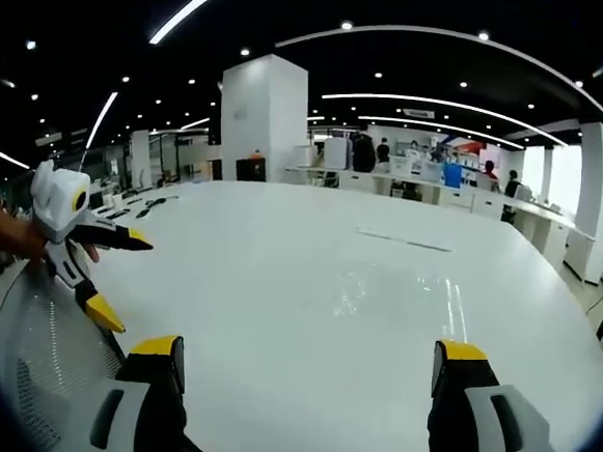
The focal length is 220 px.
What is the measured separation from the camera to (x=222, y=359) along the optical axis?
8.23 inches

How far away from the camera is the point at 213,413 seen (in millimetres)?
139

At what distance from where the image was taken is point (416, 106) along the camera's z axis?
4943 millimetres

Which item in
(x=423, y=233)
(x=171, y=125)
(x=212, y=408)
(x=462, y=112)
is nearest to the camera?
(x=212, y=408)

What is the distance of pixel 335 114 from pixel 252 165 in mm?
4225

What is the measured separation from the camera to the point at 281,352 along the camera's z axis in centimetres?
22.7

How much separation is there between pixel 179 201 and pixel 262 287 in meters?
0.934

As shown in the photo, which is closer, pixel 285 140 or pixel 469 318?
pixel 469 318

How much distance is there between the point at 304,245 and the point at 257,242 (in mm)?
118

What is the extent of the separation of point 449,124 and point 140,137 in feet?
30.242

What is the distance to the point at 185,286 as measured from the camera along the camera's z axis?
1.129ft

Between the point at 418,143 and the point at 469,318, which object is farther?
the point at 418,143

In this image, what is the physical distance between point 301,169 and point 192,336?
8.548ft

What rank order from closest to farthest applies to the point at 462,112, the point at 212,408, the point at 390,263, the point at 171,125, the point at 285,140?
1. the point at 212,408
2. the point at 390,263
3. the point at 285,140
4. the point at 462,112
5. the point at 171,125

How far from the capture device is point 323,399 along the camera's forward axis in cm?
16.5

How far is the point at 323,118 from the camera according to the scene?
576.7 cm

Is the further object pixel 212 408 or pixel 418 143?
pixel 418 143

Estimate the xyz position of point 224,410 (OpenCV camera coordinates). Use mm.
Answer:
(-76, 177, 146)

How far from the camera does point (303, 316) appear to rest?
0.952 feet

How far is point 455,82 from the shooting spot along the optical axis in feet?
9.632

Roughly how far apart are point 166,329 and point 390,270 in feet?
1.358

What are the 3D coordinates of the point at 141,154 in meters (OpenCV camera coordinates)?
(-4.603, -2.109, 4.836)

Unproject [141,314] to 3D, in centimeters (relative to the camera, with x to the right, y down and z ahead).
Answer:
(-25.3, 13.5, 25.6)
